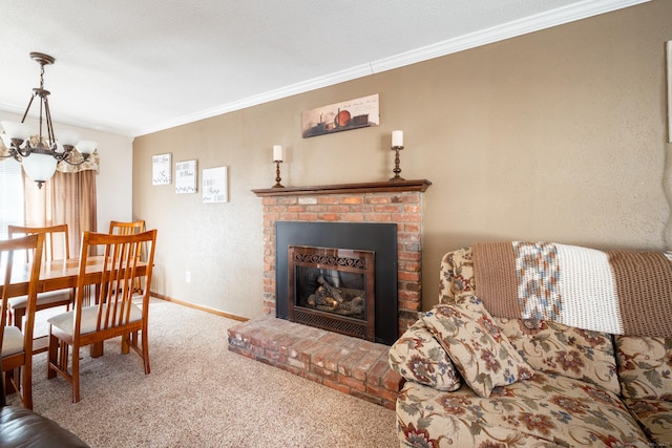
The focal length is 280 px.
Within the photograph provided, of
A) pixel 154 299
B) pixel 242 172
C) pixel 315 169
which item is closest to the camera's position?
pixel 315 169

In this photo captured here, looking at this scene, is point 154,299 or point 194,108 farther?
point 154,299

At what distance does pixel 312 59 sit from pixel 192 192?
2187 mm

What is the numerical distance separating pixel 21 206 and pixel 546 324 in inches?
192

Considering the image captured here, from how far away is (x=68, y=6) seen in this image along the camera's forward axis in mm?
1576

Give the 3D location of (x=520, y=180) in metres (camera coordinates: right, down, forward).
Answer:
(1.20, -0.28, 1.80)

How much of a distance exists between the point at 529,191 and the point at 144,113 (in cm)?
396

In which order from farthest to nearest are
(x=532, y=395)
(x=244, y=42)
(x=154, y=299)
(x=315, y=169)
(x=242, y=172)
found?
(x=154, y=299) → (x=242, y=172) → (x=315, y=169) → (x=244, y=42) → (x=532, y=395)

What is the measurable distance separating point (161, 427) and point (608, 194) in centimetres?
279

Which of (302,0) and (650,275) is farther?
(302,0)

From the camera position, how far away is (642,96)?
152 centimetres

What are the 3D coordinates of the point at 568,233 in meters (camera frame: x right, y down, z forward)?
(1.41, 0.06, 1.68)

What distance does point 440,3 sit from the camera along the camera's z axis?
5.17 feet

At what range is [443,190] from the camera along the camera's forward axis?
201cm

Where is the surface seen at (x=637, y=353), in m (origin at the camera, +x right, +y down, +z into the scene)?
(1.29, 0.55, 1.19)

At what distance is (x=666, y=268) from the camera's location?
121 cm

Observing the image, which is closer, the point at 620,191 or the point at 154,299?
the point at 620,191

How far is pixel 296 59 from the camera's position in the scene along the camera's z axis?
2145 millimetres

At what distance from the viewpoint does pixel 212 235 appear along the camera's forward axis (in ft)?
10.6

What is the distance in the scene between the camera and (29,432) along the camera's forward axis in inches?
29.5

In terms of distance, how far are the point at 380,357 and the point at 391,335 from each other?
0.22m

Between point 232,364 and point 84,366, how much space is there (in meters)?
1.08

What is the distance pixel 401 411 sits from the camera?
1.07 m
